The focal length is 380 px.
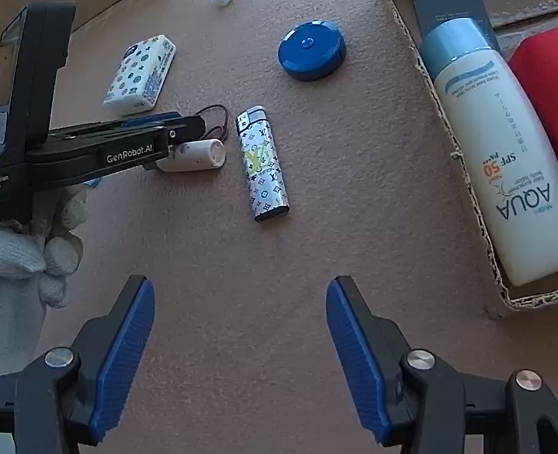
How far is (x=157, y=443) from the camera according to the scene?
0.718 feet

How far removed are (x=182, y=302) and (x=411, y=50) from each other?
202 mm

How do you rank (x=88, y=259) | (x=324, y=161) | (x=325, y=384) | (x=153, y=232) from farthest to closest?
(x=88, y=259) > (x=153, y=232) > (x=324, y=161) > (x=325, y=384)

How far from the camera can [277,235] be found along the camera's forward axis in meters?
0.232

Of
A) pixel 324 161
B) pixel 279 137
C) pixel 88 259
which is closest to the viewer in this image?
pixel 324 161

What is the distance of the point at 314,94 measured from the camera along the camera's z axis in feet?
0.824

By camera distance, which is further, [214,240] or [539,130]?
[214,240]

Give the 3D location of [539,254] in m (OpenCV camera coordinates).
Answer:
(0.112, 0.015, 0.137)

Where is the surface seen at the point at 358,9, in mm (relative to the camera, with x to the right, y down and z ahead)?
(65, -164, 257)

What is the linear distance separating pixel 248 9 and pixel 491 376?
343mm

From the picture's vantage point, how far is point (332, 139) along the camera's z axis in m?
0.235

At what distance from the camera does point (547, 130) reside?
0.489 ft

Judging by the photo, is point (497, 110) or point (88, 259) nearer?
point (497, 110)

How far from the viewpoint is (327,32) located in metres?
0.246

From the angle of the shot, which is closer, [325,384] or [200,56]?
[325,384]

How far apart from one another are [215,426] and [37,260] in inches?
5.66

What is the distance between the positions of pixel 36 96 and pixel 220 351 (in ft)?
0.585

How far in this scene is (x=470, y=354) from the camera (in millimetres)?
165

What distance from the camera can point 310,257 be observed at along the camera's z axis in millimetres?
218

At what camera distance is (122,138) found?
0.620ft

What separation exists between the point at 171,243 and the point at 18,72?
0.514 feet

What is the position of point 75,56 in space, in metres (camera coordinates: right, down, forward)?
(-0.294, -0.244, 0.460)

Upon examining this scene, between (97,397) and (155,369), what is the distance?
0.615 feet
